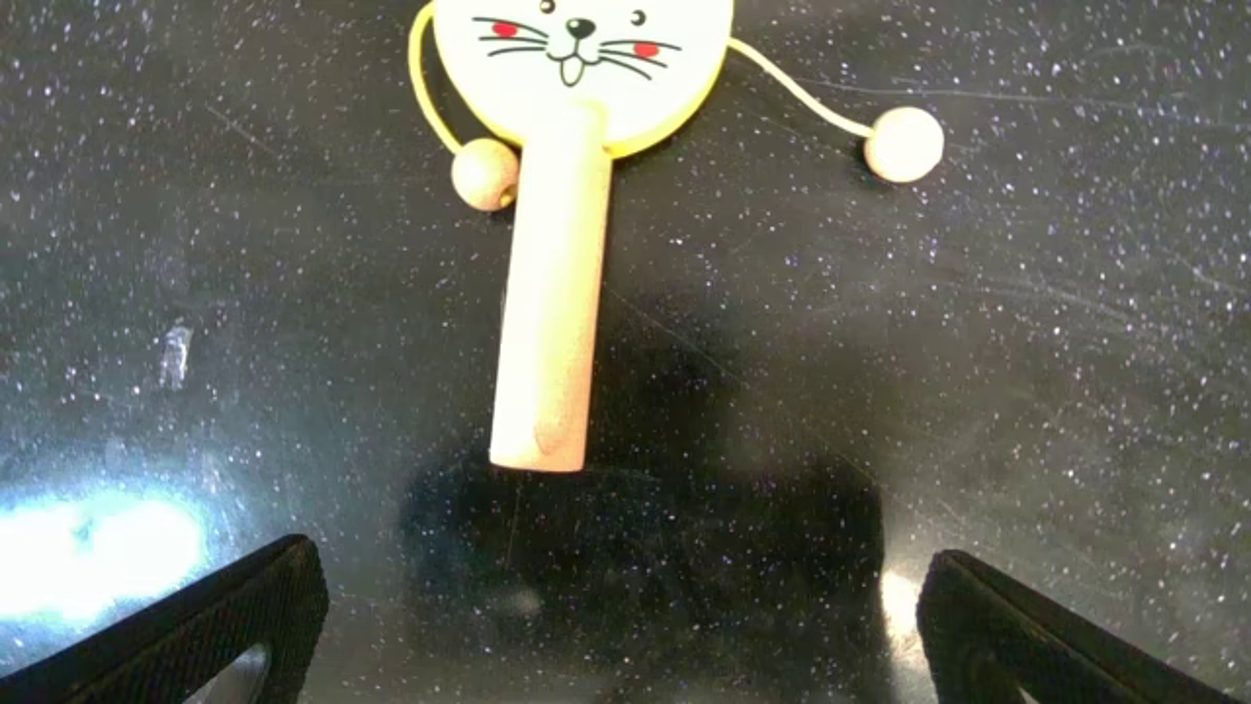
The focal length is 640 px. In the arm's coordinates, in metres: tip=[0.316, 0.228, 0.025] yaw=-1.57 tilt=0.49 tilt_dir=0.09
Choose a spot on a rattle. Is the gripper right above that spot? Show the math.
Rattle: at (550, 294)
Going straight down, the gripper lands at: (627, 530)
Gap right in the image ≈ -0.013 m
Gap up in the image ≈ 0.040 m
Image right, in the arm's axes = (cos(yaw), sin(yaw)) = (cos(-1.57), sin(-1.57)) = (0.001, -1.000)
Image up, in the arm's axes = (-sin(yaw), cos(yaw)) = (1.000, 0.001)
Move = gap right × image right + gap up × image up = -0.013 × (0.001, -1.000) + 0.040 × (1.000, 0.001) = (0.040, 0.013) m
Target = tip + move = (0.316, 0.228) + (0.040, 0.013) = (0.356, 0.241) m
Distance to move = √(0.040² + 0.013²) = 0.042 m
Lined up (within 0.02 m)? 0.042 ≥ 0.02, so no
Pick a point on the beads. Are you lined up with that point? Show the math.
Beads: at (904, 141)
Going straight down, the gripper lands at: (627, 530)
Gap right in the image ≈ 0.043 m
Gap up in the image ≈ 0.067 m
Image right, in the arm's axes = (cos(yaw), sin(yaw)) = (cos(-1.57), sin(-1.57)) = (0.001, -1.000)
Image up, in the arm's axes = (-sin(yaw), cos(yaw)) = (1.000, 0.001)
Move = gap right × image right + gap up × image up = 0.043 × (0.001, -1.000) + 0.067 × (1.000, 0.001) = (0.067, -0.043) m
Target = tip + move = (0.316, 0.228) + (0.067, -0.043) = (0.383, 0.185) m
Distance to move = √(0.067² + (-0.043)²) = 0.080 m
Lined up (within 0.02 m)? 0.080 ≥ 0.02, so no
